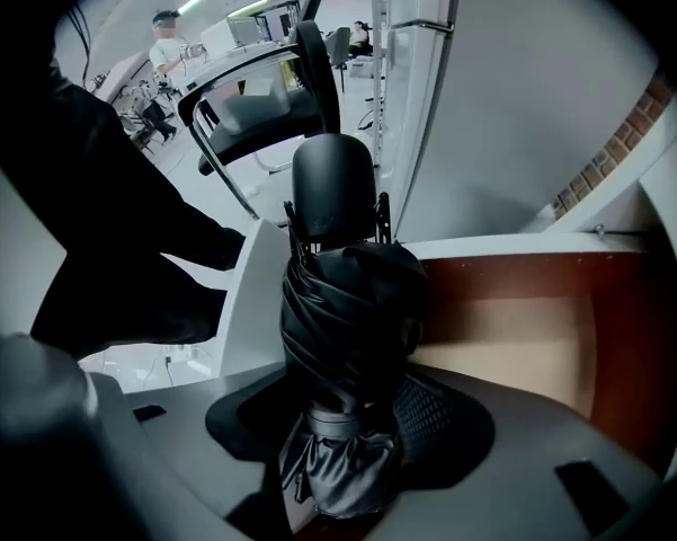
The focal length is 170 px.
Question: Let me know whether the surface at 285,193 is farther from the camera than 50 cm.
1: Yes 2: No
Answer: 1

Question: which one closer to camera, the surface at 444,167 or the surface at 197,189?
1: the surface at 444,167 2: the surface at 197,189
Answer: 1

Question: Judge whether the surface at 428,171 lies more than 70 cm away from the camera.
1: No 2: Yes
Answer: 1

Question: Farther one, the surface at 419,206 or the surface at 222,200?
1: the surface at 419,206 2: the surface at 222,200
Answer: 2

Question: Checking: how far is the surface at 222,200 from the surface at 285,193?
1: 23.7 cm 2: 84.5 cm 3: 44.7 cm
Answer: 3

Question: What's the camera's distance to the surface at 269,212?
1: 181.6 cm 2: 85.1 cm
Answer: 2

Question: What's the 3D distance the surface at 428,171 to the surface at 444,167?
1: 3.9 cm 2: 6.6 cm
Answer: 1

